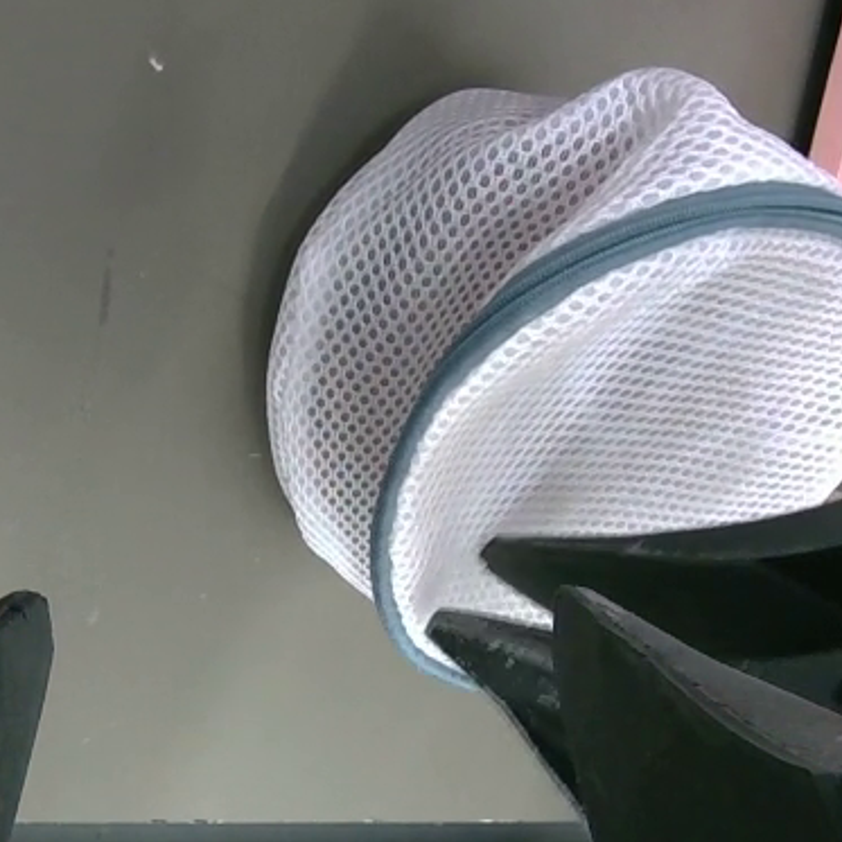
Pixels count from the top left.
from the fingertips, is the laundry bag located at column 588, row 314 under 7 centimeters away no
